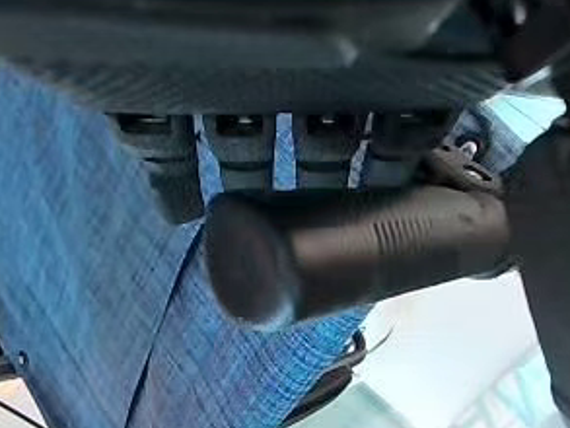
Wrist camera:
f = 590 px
So which is further, the point at <411, 121> or the point at <22, 343>?
the point at <22, 343>

Tell me which of the point at <349, 255> and the point at <152, 240> is more distant from the lens.
the point at <152, 240>

Of the point at <277, 248> and the point at <477, 18>, is the latter farther from the camera?
no

How far does the point at <561, 224> lie from the point of view of this shot? Use millimetres.
~69 mm

Tell me the distance between the point at <411, 121> and the point at <477, 18>. Use millimetres.
~37 mm

Distance from the point at <277, 248> to the point at <22, 343>? Use millimetres.
~465 mm

